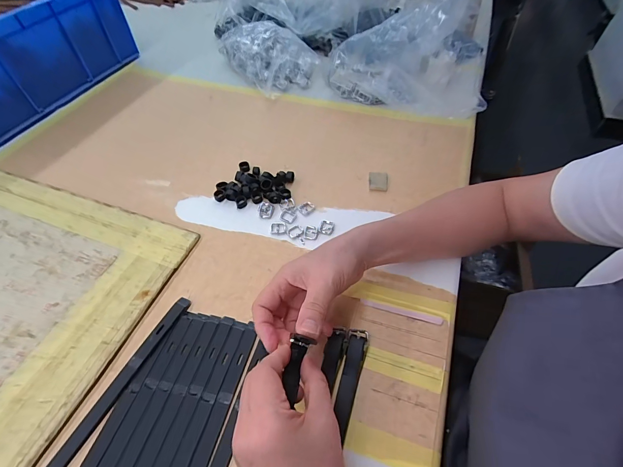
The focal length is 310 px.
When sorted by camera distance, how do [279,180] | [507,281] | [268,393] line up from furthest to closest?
[507,281] > [279,180] > [268,393]

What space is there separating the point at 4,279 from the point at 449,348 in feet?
1.804

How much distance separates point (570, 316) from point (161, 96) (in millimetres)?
785

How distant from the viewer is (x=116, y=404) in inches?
12.47

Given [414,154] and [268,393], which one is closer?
[268,393]

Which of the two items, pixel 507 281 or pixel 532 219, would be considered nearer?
pixel 532 219

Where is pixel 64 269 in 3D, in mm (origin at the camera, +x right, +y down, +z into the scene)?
(-323, 47, 412)

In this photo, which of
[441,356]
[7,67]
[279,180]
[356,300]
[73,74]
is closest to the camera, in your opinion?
[441,356]

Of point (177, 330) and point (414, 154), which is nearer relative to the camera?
point (177, 330)

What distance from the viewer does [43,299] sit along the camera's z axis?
0.386 m

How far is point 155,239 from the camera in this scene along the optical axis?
43.7 cm

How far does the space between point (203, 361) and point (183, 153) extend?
376 millimetres

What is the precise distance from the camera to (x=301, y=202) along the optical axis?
477 mm

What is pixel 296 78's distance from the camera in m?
0.710

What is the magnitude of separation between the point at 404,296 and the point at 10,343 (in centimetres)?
45.3

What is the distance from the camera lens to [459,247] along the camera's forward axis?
1.250ft

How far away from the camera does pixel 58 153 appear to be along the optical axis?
0.578 metres

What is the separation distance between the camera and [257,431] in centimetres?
20.5

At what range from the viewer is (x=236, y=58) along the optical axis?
28.62 inches

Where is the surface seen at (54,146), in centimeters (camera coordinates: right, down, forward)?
(-48.1, -16.3, 58.8)

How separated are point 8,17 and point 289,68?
505mm

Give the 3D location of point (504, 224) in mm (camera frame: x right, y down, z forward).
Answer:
(225, -11, 368)

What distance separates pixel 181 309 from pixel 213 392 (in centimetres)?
10.3
